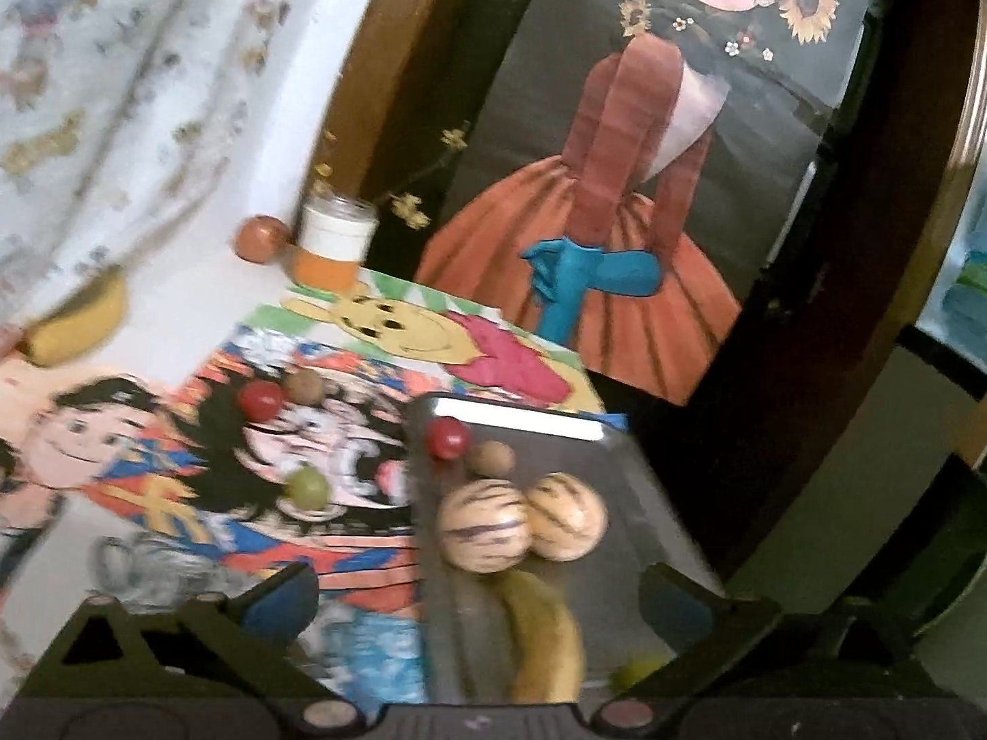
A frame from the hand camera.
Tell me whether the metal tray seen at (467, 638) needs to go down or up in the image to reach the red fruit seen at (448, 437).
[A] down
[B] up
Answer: [B]
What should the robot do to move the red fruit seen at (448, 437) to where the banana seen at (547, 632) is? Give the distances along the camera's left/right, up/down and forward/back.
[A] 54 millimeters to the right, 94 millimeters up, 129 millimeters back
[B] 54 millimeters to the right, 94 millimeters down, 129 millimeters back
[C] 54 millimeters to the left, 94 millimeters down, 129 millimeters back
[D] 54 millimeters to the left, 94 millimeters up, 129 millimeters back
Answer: [B]
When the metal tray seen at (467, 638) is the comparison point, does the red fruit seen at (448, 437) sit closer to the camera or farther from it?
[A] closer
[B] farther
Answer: [B]
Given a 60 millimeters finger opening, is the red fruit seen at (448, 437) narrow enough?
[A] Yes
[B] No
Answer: [A]
